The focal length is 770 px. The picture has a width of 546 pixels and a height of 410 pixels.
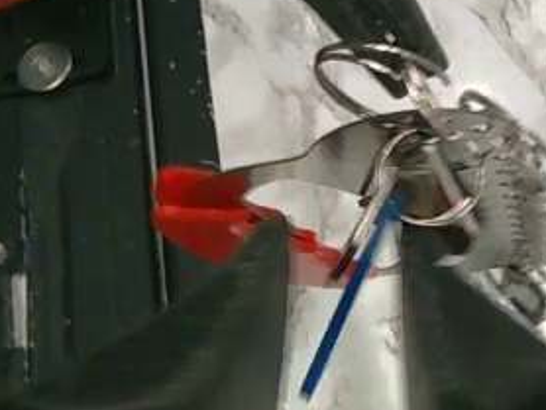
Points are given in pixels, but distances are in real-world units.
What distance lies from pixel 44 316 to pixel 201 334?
1.011 ft

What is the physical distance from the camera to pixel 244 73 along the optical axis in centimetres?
40.3

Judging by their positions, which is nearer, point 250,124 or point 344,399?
point 344,399

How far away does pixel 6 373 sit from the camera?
375mm

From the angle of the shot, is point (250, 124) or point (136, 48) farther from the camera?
point (136, 48)

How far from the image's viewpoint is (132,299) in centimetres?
37.5

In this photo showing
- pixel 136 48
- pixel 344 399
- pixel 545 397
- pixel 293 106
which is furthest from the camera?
pixel 136 48

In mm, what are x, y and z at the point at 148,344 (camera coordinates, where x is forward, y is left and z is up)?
(90, 13, -15)

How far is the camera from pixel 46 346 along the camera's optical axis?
0.38 m

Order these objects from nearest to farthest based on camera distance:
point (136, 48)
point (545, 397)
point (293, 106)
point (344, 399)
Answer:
point (545, 397) → point (344, 399) → point (293, 106) → point (136, 48)

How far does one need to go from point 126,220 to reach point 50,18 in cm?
13.0

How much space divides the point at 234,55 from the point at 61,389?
13.63 inches

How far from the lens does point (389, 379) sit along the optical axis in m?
0.33

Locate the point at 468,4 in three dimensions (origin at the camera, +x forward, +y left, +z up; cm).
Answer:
(38.5, -10.1, 10.4)

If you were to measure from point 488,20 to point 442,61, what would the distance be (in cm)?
27.1

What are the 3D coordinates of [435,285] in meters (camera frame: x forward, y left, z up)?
(0.103, -0.022, -0.011)

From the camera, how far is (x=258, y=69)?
40.2 centimetres

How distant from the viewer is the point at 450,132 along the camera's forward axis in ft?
0.42

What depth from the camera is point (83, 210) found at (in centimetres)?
39.7

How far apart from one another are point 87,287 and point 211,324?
0.30 meters

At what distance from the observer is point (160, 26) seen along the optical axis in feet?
1.42
